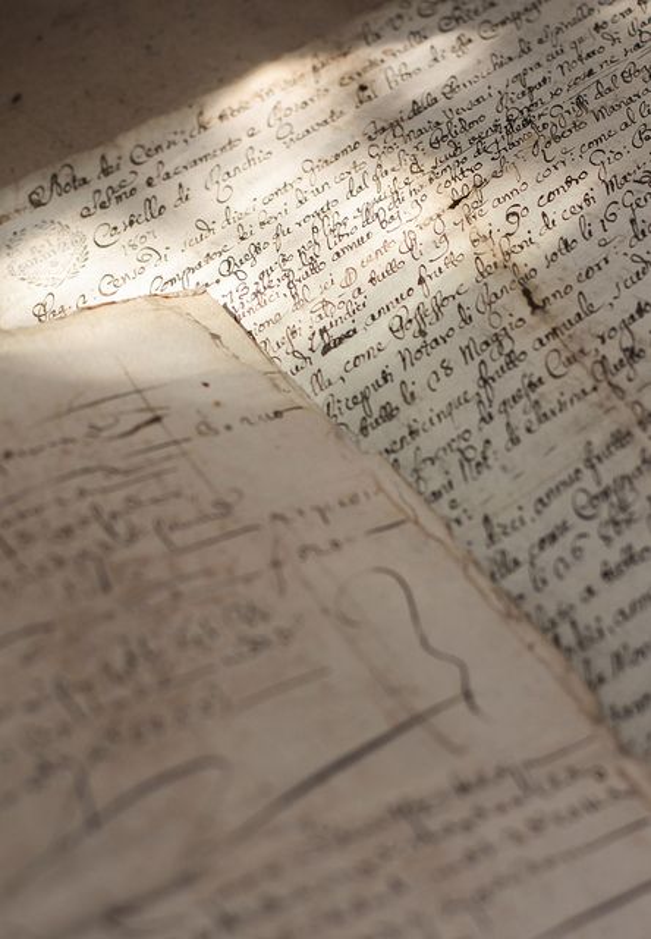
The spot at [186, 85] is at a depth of 59.8 centimeters.
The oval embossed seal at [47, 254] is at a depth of 55.9 centimeters.
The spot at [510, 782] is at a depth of 43.2 centimeters.
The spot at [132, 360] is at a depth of 49.6 centimeters.
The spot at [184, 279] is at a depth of 55.1 centimeters.
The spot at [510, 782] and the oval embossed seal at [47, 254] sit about 25.1 centimeters from each other.
